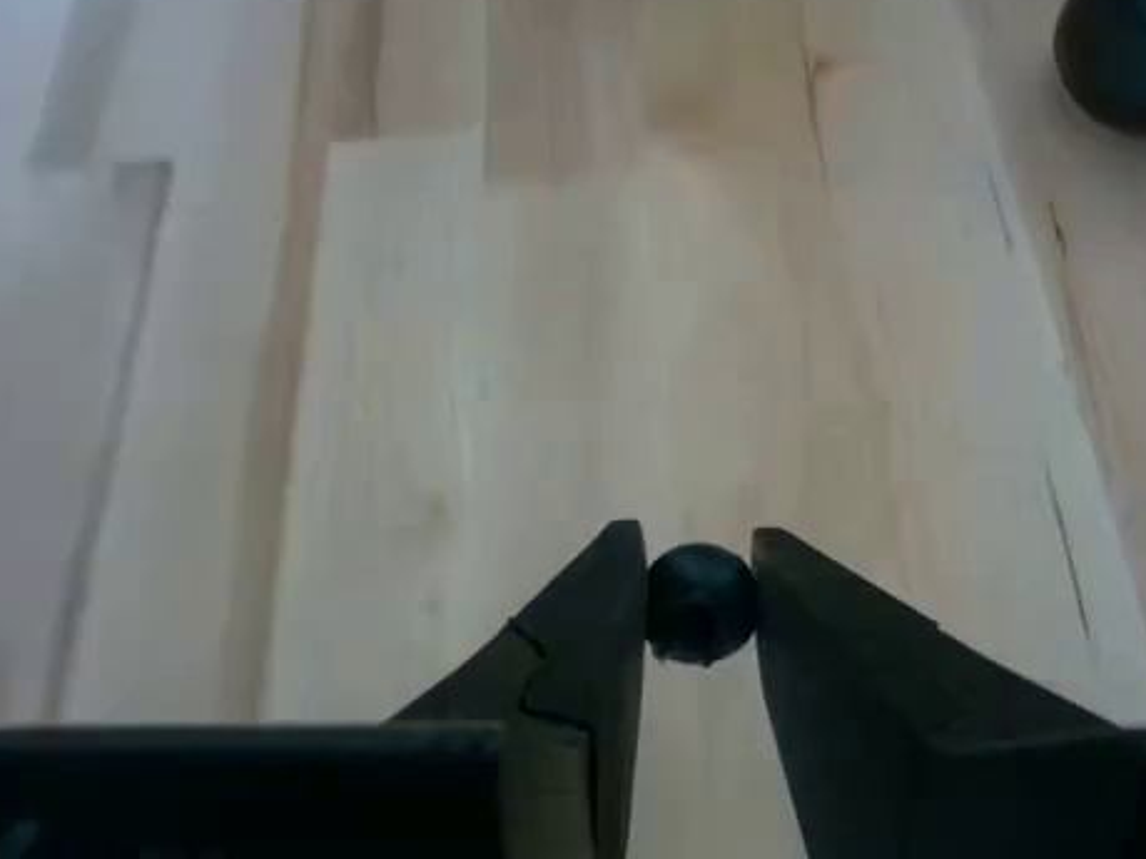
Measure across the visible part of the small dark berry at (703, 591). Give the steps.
Real size ≈ 1.5 cm
Edge pixels: (701, 666), (705, 544)
Size in pixels = √((705 − 701)² + (666 − 544)²) = 122 px
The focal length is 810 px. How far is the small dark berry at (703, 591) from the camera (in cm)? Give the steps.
Distance from the camera = focal length × real size / size in pixels = 810 × 1.5 / 122 = 10.0 cm
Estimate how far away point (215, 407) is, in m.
0.190
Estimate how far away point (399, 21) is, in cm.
23.8
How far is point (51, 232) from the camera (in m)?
0.215
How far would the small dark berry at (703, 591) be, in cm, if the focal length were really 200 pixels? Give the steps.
Distance from the camera = focal length × real size / size in pixels = 200 × 1.5 / 122 = 2.5 cm
